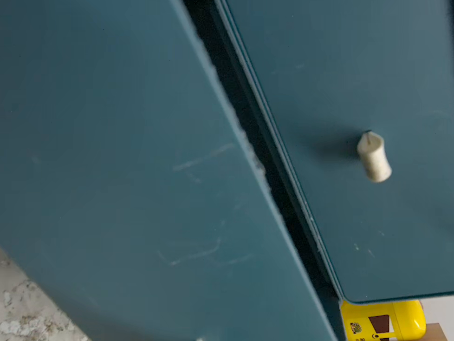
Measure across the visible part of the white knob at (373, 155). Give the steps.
Actual span ≈ 2.0 cm
Opposite edges: (367, 132), (380, 182)
Span in the image = √((380 - 367)² + (182 - 132)²) = 52 px
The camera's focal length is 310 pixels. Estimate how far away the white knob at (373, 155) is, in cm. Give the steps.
Depth = focal length · actual span / span in the image = 310 · 2.0 / 52 = 11.9 cm
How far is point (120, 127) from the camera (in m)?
0.064
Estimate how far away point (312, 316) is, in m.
0.081
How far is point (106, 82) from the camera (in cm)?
6.0
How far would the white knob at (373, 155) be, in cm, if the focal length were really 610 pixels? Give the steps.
Depth = focal length · actual span / span in the image = 610 · 2.0 / 52 = 23.5 cm
